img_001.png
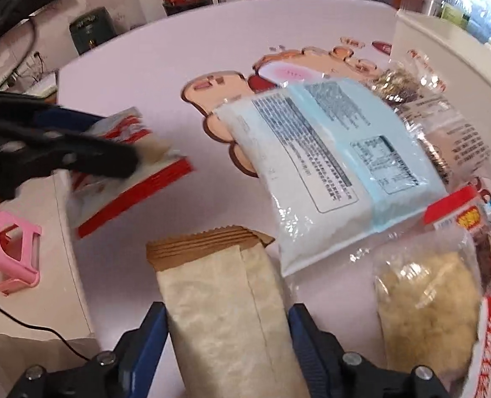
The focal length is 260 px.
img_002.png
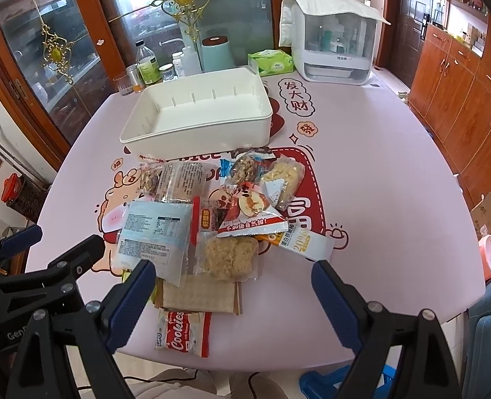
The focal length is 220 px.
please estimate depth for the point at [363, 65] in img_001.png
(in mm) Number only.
273
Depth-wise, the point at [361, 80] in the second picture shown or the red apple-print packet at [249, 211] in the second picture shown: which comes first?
red apple-print packet at [249, 211] in the second picture shown
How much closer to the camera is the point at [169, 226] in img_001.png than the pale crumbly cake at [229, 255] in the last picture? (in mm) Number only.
119
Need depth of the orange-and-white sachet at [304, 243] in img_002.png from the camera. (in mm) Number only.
303
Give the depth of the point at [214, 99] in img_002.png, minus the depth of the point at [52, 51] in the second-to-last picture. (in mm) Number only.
-609
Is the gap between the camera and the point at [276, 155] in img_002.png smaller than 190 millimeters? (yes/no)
no
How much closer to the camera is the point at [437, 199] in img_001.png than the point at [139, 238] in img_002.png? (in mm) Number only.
187
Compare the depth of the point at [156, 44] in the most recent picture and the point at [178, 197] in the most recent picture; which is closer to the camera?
point at [178, 197] in the most recent picture
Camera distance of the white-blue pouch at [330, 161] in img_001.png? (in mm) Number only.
141
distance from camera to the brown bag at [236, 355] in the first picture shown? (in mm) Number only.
95
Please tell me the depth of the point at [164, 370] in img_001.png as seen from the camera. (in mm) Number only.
115
